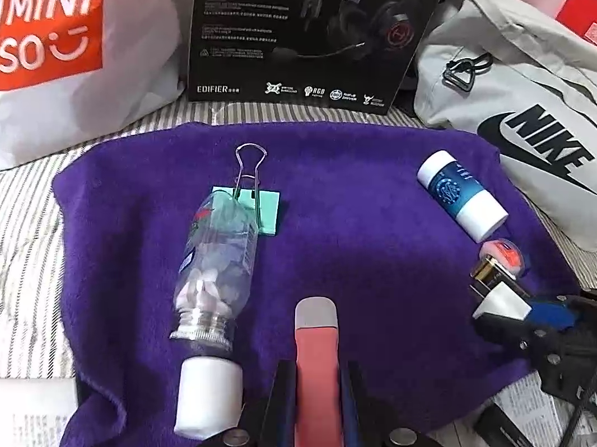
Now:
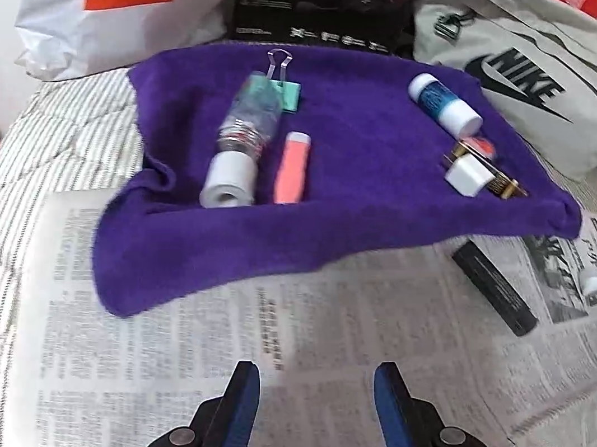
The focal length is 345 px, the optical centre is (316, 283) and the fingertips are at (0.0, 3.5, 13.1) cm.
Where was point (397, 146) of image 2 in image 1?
[407, 270]
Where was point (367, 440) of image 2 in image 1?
out of view
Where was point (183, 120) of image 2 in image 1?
[128, 253]
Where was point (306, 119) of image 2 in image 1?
[290, 238]
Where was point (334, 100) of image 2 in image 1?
[324, 200]
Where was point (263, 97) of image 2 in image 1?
[231, 224]
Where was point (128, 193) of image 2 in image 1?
out of view
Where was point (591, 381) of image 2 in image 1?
out of view
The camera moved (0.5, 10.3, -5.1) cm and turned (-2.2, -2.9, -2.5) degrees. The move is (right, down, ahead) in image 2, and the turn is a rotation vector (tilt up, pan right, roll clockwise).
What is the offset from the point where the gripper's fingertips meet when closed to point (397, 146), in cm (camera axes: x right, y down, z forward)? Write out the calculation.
Same point in image 1: (407, 270)
Lens distortion: too large to triangulate
Depth by eye: about 26.9 cm
Right of the camera: about 6.8 cm
Down from the camera: about -11.6 cm
Offset = (right, down, depth) - fingertips = (6.8, -11.6, 26.9) - (0.0, 3.5, 13.1) = (6.8, -15.1, 13.8) cm
Between the fingers? no
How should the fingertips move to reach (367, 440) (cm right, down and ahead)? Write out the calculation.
Same point in image 1: out of view, so can't triangulate
Depth by eye: about 15.6 cm
Right of the camera: about 2.5 cm
Down from the camera: about 7.7 cm
Offset = (right, down, depth) - fingertips = (2.5, 7.7, 15.6) - (0.0, 3.5, 13.1) = (2.5, 4.2, 2.5) cm
Between the fingers? no
